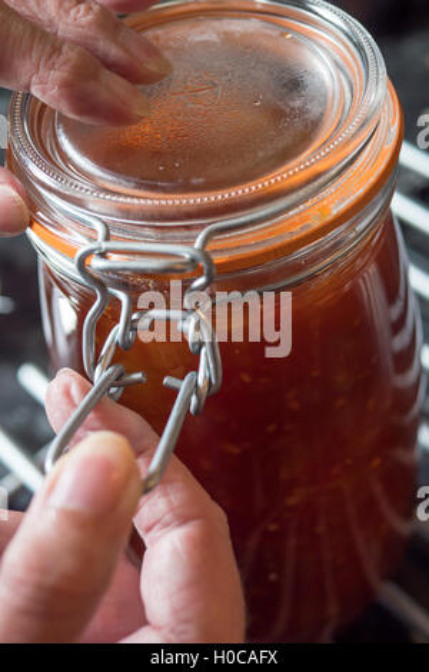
How far away from the viewer does the spot at pixel (285,86) sit? ~35.4 cm
Estimate how far from the lens the metal wire clasp at pixel (130,328) is. ~30.8 cm
Which is nearer in depth, the spot at pixel (219,561) or the spot at pixel (345,564)? the spot at pixel (219,561)
Please give distance of the spot at pixel (285,86) from the metal wire clasp at pixel (130,328). ~9.1 cm
Camera-to-spot at pixel (75,135) range? ~35.3 cm
